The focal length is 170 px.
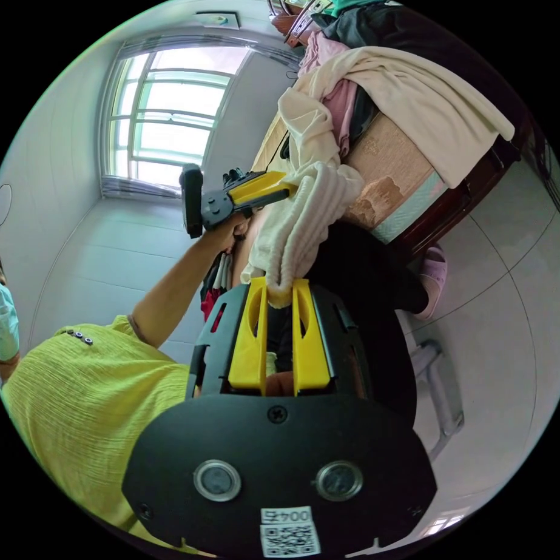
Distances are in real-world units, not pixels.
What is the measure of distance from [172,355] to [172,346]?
109mm

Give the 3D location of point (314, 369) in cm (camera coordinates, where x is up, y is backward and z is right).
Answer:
(-3.7, -6.4, 1.4)

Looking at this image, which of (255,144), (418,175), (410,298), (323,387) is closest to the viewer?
(323,387)

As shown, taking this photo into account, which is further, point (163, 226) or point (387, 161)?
point (163, 226)

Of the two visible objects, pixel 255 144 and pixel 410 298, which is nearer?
pixel 410 298

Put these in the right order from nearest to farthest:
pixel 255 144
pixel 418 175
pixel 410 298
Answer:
pixel 418 175 → pixel 410 298 → pixel 255 144

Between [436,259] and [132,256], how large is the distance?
11.379 ft

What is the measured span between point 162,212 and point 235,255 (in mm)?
2441

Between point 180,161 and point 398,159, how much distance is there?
3525 mm

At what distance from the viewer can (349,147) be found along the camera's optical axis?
1.051ft

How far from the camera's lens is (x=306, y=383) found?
5.9cm

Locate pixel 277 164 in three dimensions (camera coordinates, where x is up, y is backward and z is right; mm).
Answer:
(685, -890, -17)

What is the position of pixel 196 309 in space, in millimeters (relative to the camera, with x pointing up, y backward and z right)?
(-399, -2194, -1153)

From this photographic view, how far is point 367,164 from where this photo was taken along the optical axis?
0.311m

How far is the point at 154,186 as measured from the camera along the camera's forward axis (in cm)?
253.9

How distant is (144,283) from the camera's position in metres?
2.043

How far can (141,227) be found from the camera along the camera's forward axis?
7.961ft

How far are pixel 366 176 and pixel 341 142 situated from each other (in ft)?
0.313

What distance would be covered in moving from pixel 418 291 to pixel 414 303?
0.054 metres

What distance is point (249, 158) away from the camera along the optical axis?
7.920 feet

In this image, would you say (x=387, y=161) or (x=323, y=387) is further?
(x=387, y=161)

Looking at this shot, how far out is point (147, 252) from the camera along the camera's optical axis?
2275 millimetres

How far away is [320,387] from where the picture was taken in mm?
58
